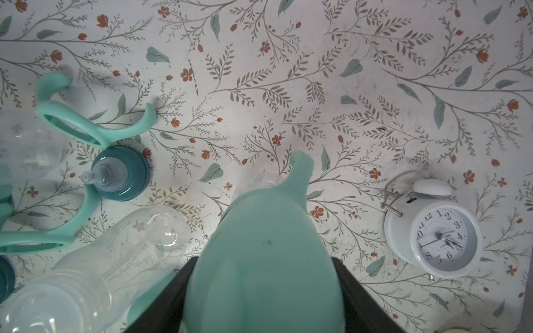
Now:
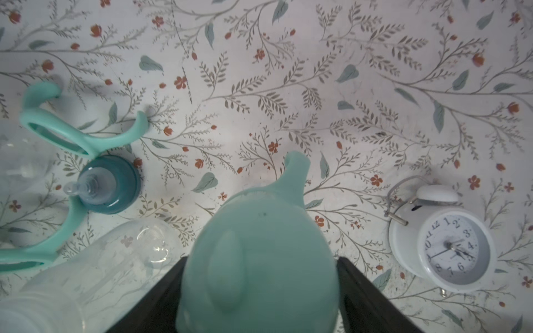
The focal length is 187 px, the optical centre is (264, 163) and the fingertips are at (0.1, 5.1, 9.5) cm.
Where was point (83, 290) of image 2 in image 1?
[106, 268]
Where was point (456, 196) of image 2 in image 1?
[450, 190]
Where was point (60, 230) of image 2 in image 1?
[76, 215]
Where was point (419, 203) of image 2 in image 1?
[414, 196]
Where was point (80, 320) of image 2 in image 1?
[107, 293]
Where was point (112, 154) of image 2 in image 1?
[122, 145]
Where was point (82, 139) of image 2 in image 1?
[94, 131]
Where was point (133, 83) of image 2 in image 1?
[141, 75]
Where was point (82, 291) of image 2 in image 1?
[106, 269]
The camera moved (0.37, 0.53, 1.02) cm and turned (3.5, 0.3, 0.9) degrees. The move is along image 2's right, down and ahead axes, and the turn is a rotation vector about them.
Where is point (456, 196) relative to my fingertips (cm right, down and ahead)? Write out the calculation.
In image 1: (450, 190)
Lens distortion: small
Corrected for the turn = (450, 190) rotated by (-3.5, -0.3, -0.9) degrees = (450, 199)
Shift in x = 450 - 456 = -6 px, too small to triangulate
Estimated depth: about 20.4 cm
Right of the camera: about 21.1 cm
Down from the camera: about 3.4 cm
From the fingertips = (right, down, depth) - fingertips = (21.1, 3.4, 20.4) - (0.1, 5.1, 9.5) = (21.0, -1.7, 10.9) cm
Between the fingers? no
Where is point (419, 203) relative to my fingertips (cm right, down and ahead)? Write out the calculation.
In image 1: (414, 196)
Lens distortion: small
Corrected for the turn = (414, 196) rotated by (-3.5, -0.3, -0.9) degrees = (415, 205)
Shift in x = 415 - 419 = -4 px, too small to triangulate
Estimated depth: about 22.5 cm
Right of the camera: about 18.7 cm
Down from the camera: about 4.6 cm
From the fingertips = (right, down, depth) - fingertips = (18.7, 4.6, 22.5) - (0.1, 5.1, 9.5) = (18.6, -0.5, 13.0) cm
Between the fingers? no
